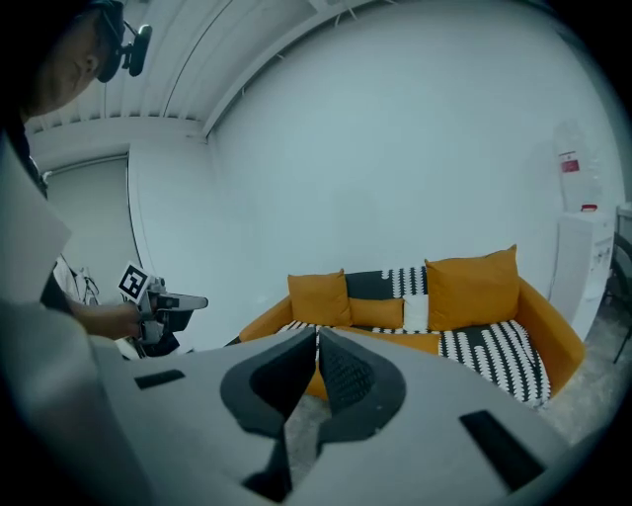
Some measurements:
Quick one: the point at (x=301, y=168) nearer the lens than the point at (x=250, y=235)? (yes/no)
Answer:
Yes.
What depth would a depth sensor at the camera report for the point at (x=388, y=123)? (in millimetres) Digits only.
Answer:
658
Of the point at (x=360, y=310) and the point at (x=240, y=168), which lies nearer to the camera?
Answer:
point at (x=360, y=310)
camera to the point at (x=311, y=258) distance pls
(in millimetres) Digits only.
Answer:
1197
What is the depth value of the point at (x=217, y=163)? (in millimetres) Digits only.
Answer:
1521
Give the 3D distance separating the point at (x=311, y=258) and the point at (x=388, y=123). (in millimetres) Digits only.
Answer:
1077
